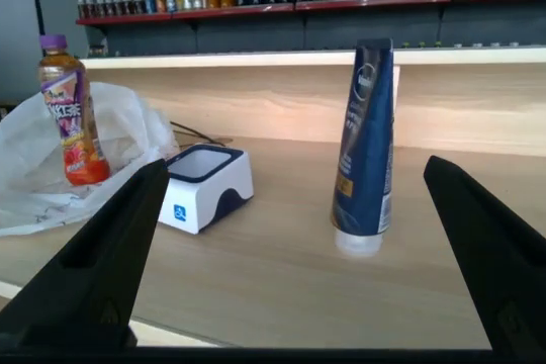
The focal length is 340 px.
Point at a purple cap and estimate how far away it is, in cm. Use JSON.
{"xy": [55, 40], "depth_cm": 47.1}
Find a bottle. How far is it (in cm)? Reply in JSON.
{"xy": [61, 69], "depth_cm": 47.1}
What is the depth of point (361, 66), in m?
0.263
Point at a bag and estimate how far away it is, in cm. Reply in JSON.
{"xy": [16, 198], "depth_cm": 46.5}
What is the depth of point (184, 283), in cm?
30.9
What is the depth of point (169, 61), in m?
0.623
